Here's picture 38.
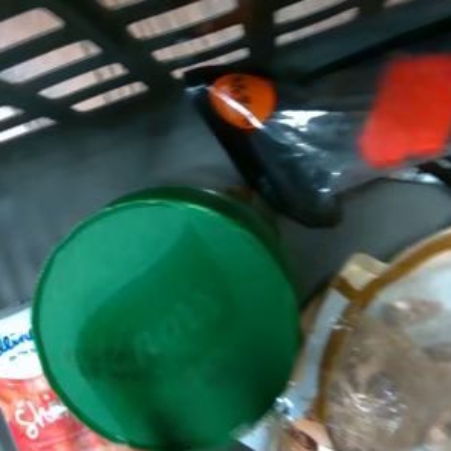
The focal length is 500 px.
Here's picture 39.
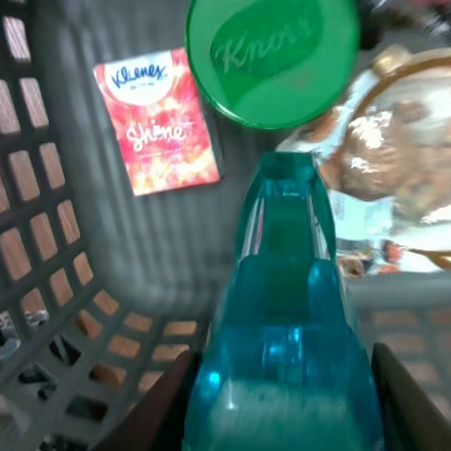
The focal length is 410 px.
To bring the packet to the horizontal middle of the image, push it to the right.
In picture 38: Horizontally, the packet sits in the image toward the right.
